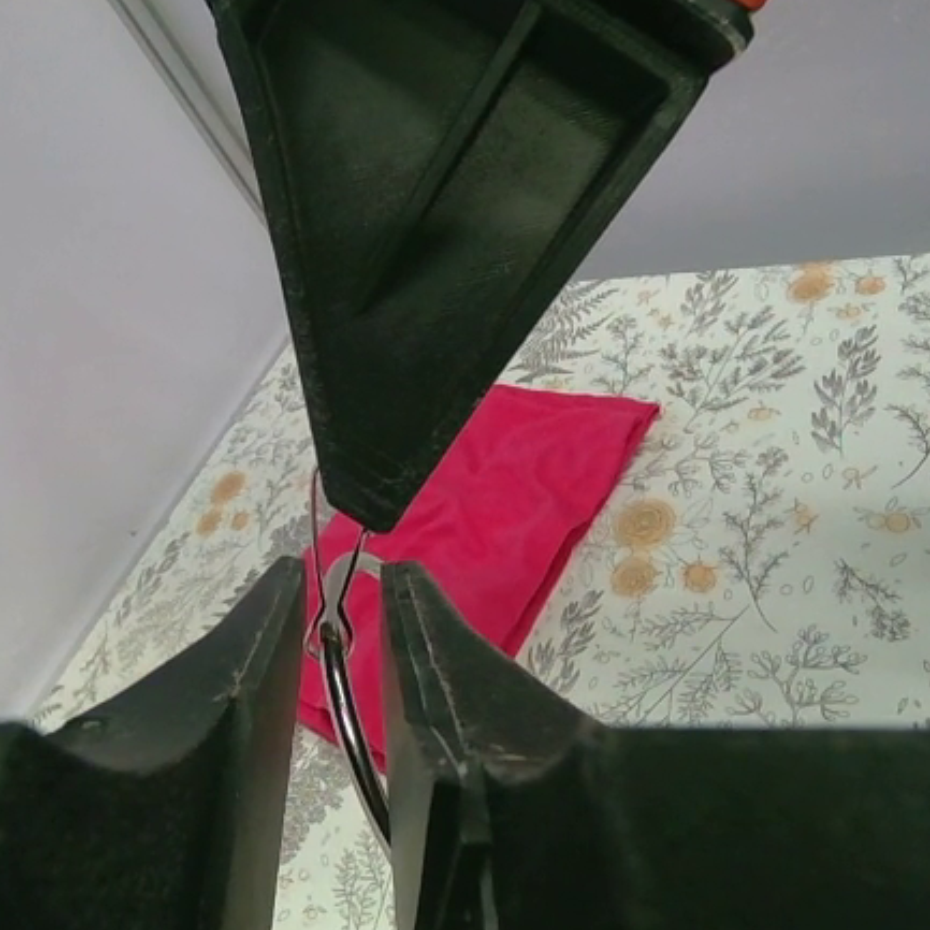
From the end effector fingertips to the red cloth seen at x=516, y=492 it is 444 millimetres.
